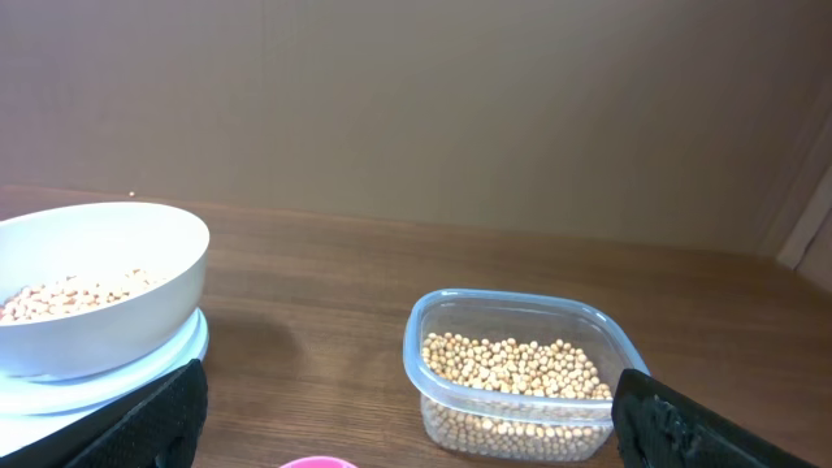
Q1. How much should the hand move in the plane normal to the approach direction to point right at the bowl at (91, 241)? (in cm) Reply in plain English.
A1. To center the bowl at (91, 241) on the tool axis, the gripper moves 27.3 centimeters left and 8.2 centimeters down.

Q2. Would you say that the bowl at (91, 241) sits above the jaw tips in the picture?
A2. Yes.

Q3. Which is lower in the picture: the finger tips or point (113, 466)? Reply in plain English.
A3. In the picture, point (113, 466) appears lower than the finger tips.

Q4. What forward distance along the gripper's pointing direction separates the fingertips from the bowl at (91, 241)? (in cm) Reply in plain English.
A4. The approach depth from the fingertips to the bowl at (91, 241) is about 24.6 centimeters.

